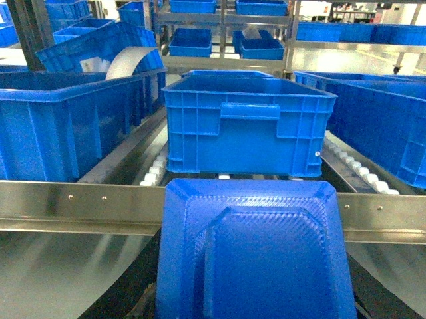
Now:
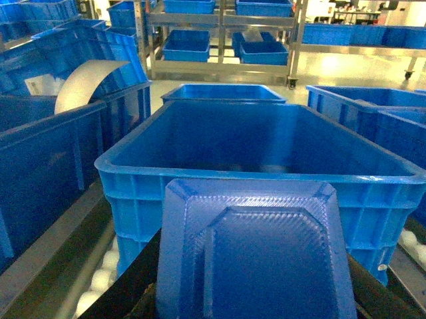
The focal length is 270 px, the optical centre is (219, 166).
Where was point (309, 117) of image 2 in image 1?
[288, 85]
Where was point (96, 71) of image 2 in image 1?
[136, 53]
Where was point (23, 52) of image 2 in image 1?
[82, 40]
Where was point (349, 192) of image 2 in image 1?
[294, 103]
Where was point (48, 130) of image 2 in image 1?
[115, 86]
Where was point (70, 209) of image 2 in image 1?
[126, 140]
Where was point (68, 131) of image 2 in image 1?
[123, 90]
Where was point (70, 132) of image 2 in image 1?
[124, 92]
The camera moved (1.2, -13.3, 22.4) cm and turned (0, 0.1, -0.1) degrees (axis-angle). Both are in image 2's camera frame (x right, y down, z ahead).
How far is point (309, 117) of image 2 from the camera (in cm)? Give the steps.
In image 1: (288, 85)
Lens distortion: small
With the camera's turn undone = (288, 85) rotated by (0, -0.1, 0.1) degrees = (288, 85)
Parallax in y = 85 - 117 = -32 px
Pixels from centre = 85 - 166 = -81 px
Depth = (focal length * move down - pixels from centre * move ahead) / parallax = (270 * (-13.3) - (-81) * 22.4) / (-32) = (-3591 - (-1814.4)) / (-32) = -1776.6 / (-32) = 55.5 cm
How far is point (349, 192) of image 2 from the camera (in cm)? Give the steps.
In image 1: (294, 103)
Lens distortion: small
With the camera's turn undone = (294, 103) rotated by (0, -0.1, 0.1) degrees = (294, 103)
Parallax in y = 103 - 192 = -89 px
Pixels from centre = 103 - 166 = -63 px
Depth = (focal length * move down - pixels from centre * move ahead) / parallax = (270 * (-13.3) - (-63) * 22.4) / (-89) = (-3591 - (-1411.2)) / (-89) = -2179.8 / (-89) = 24.5 cm
